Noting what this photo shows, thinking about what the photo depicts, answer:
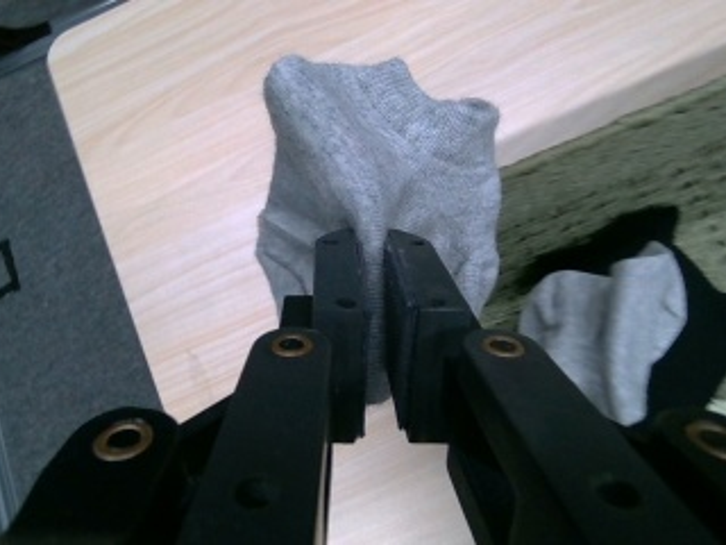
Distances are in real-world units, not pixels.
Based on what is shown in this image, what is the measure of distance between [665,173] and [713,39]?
112 mm

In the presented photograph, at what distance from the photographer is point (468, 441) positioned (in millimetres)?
83

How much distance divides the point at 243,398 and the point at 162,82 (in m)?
0.378

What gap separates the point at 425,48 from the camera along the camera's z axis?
367mm

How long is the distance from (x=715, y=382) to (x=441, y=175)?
25.1 cm

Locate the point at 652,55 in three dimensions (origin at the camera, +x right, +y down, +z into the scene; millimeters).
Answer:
(204, -153, 357)

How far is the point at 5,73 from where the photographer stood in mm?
1123

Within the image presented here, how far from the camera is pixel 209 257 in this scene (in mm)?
346

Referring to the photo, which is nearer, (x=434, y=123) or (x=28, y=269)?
(x=434, y=123)

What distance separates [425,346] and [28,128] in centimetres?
132.0

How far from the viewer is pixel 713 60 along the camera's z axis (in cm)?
35.4

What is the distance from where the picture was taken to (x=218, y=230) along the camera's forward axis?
349 mm

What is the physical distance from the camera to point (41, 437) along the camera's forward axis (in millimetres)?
964

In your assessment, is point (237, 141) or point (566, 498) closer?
point (566, 498)

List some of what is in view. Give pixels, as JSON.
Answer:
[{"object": "grey sock", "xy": [382, 171]}]

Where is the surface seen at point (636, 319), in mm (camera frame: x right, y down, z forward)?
(137, 23, 254)

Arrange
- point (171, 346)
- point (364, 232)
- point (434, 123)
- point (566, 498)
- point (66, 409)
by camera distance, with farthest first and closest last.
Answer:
point (66, 409) → point (171, 346) → point (434, 123) → point (364, 232) → point (566, 498)

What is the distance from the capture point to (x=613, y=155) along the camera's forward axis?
0.259m
